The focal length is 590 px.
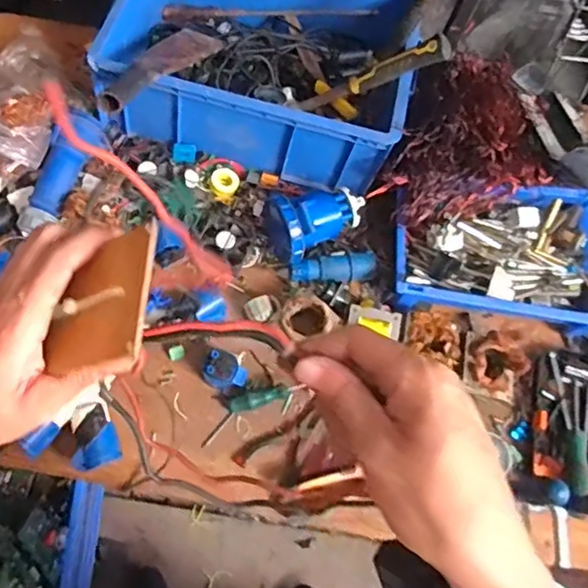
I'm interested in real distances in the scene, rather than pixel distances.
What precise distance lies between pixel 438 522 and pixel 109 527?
4.316ft

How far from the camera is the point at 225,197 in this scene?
0.968 metres

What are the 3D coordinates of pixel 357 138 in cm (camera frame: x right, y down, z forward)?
(9.0, -23.4, 88.0)

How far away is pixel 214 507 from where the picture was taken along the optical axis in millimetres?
1490

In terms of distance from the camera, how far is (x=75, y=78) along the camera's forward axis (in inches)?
38.90

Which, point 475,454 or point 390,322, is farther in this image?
point 390,322

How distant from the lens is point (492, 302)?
93.3cm

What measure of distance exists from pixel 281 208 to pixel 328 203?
0.266 ft

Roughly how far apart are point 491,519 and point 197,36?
939 millimetres

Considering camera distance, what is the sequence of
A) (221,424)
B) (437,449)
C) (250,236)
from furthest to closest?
1. (250,236)
2. (221,424)
3. (437,449)

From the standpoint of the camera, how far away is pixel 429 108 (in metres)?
0.902

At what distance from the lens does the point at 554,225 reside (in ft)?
3.201

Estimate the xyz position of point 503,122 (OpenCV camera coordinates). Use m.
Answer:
(0.300, -0.257, 0.900)

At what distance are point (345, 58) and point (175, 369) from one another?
2.153 feet

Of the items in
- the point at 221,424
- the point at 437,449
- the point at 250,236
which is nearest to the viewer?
the point at 437,449

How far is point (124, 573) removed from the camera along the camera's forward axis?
136.3cm

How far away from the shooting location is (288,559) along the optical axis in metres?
1.495

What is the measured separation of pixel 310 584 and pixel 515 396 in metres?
0.814

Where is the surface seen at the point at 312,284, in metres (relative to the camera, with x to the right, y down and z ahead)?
(0.023, -0.020, 0.938)

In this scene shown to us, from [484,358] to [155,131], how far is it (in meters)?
0.631

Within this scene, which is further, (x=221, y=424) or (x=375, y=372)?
(x=221, y=424)

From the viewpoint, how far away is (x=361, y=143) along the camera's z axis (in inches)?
34.97

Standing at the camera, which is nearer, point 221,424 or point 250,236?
point 221,424
